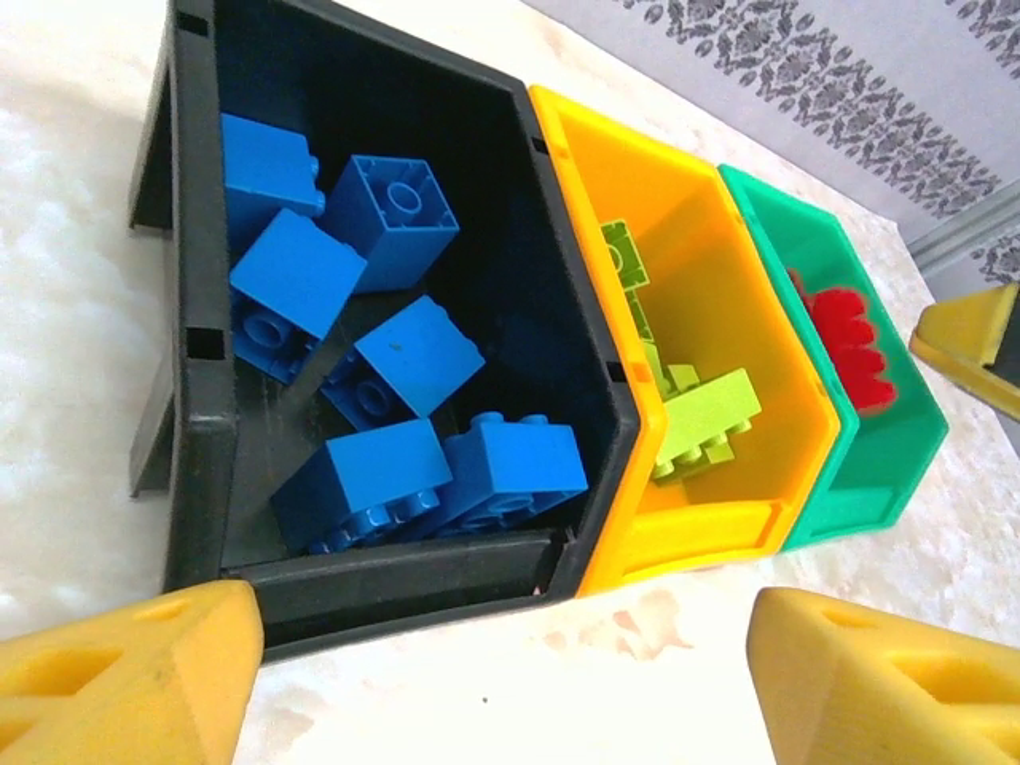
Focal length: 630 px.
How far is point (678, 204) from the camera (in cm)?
30.1
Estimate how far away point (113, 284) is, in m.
0.192
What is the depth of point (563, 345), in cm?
19.3
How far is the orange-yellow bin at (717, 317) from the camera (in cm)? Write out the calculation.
Real span ≈ 17.9 cm
Opposite edges: (674, 149), (715, 563)
Span in the image = √((715 - 674)² + (563 - 149)²) = 416 px
Distance = focal length × real span / span in the image = 630 × 17.9 / 416 = 27.1 cm
